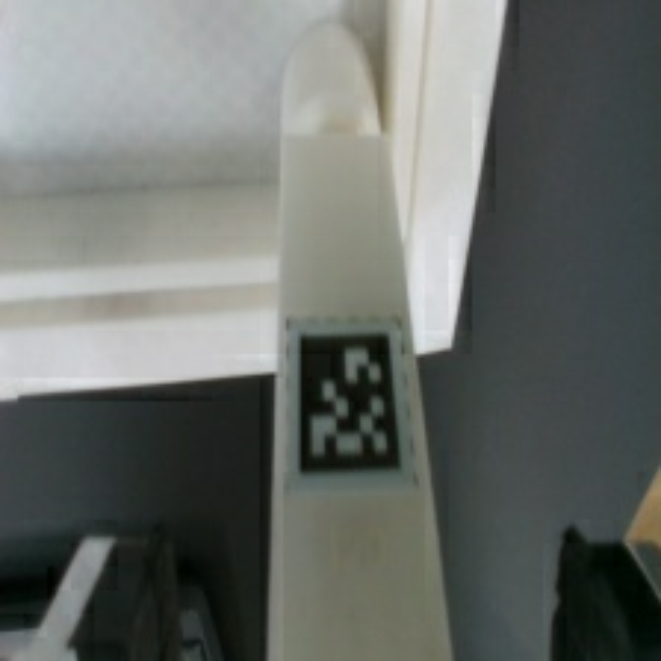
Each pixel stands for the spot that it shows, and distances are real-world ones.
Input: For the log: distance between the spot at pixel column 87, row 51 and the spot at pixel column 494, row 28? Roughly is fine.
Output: Straight line: 13 cm.
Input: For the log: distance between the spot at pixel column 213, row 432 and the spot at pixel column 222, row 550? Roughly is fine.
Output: Straight line: 7 cm.
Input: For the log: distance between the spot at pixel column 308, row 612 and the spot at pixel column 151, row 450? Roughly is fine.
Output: Straight line: 19 cm.
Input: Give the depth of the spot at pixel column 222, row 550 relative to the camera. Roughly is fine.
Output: Estimated at 29 cm.
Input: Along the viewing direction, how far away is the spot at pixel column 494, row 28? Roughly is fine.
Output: About 13 cm from the camera.
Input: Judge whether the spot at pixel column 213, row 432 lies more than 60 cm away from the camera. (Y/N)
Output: N.
